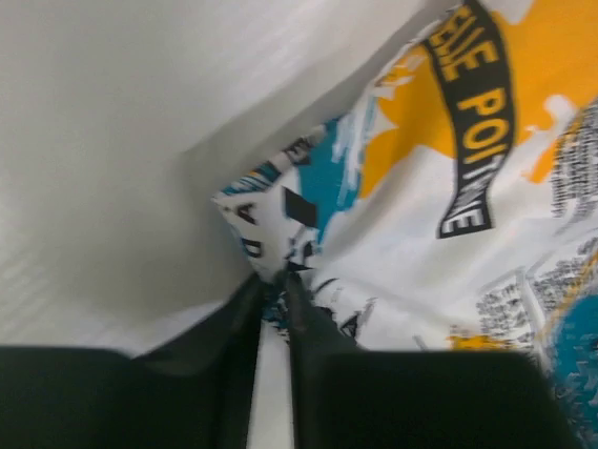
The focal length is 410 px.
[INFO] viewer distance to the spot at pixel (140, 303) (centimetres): 12.8
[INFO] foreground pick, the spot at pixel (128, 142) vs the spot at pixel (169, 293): spot at pixel (128, 142)
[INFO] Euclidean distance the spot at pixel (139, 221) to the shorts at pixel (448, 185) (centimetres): 9.2
